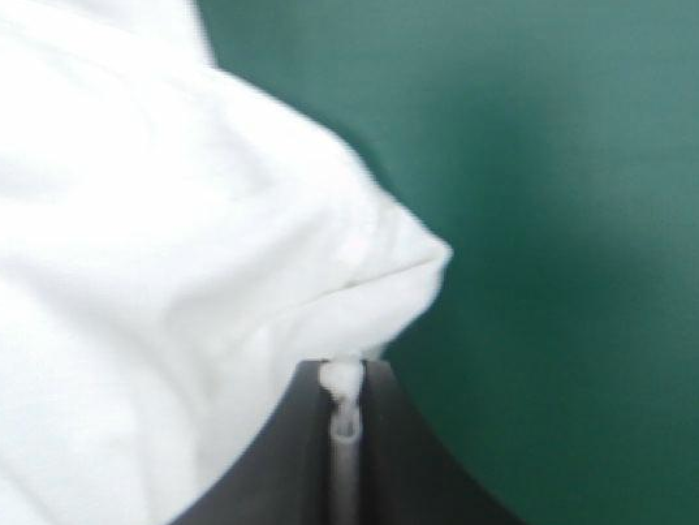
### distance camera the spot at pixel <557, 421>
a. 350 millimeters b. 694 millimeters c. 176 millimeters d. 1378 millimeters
c

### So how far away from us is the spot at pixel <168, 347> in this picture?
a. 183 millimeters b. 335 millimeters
a

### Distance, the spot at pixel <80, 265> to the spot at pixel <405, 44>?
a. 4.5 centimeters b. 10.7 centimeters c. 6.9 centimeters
b

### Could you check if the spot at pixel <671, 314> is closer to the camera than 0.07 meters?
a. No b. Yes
a

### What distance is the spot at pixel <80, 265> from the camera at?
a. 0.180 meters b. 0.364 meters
a

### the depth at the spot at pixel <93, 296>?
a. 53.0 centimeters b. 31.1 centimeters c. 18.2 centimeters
c

